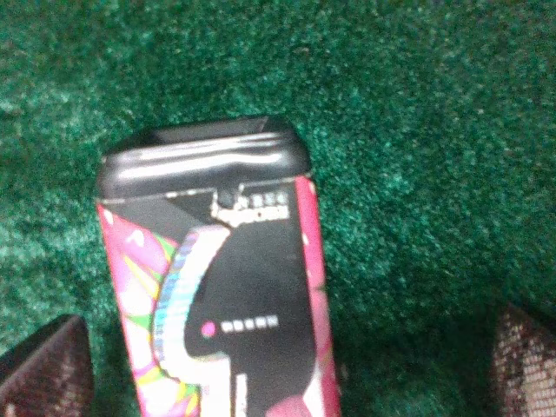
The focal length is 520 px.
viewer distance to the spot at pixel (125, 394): 152 mm
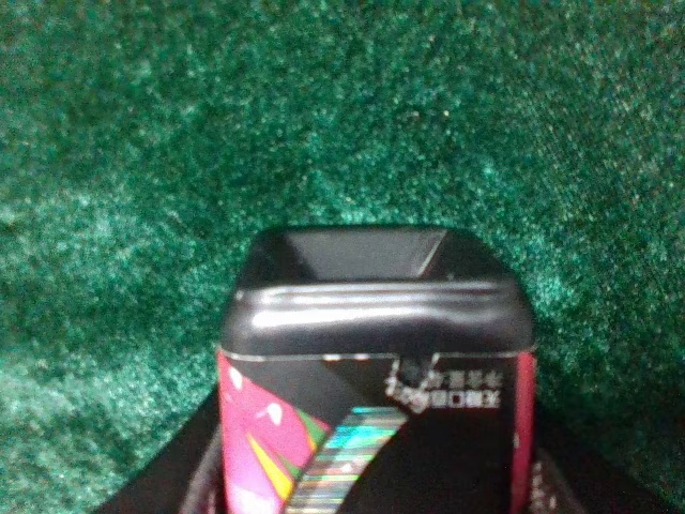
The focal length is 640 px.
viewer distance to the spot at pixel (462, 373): 78 mm
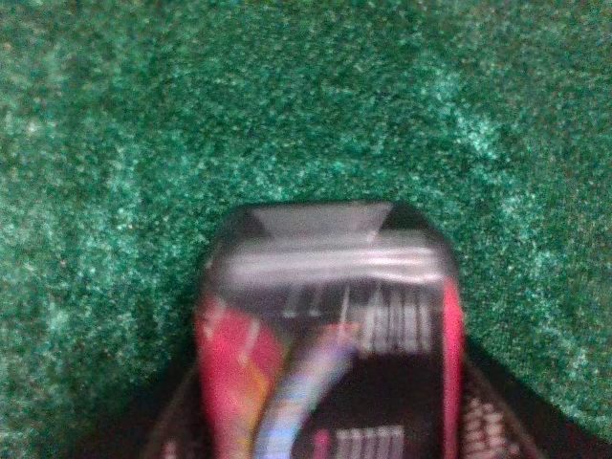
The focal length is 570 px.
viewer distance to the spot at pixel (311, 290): 90 mm
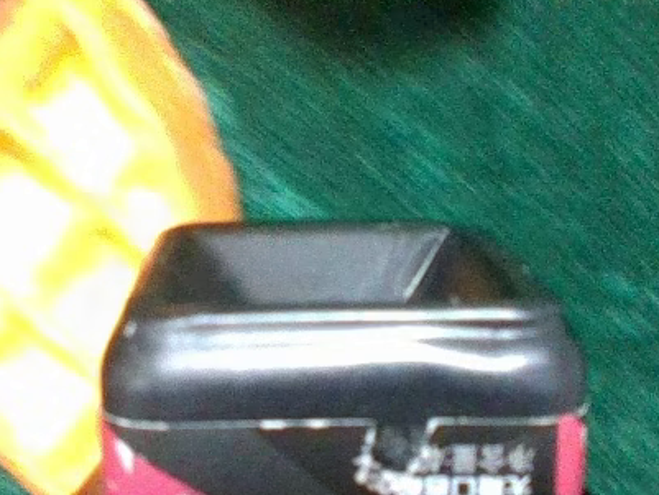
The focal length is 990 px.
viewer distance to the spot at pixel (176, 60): 193 mm
